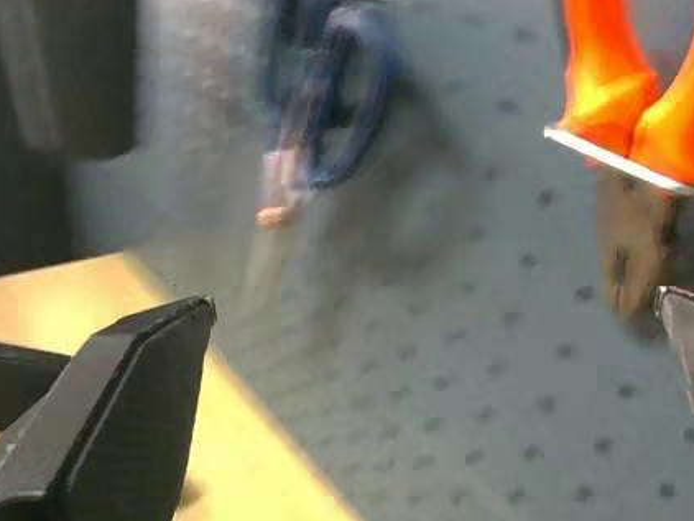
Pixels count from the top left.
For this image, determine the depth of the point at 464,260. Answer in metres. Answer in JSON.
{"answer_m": 0.268}

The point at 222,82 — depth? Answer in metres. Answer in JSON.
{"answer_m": 0.396}

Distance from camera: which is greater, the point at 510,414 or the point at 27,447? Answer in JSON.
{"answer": "point at 510,414"}

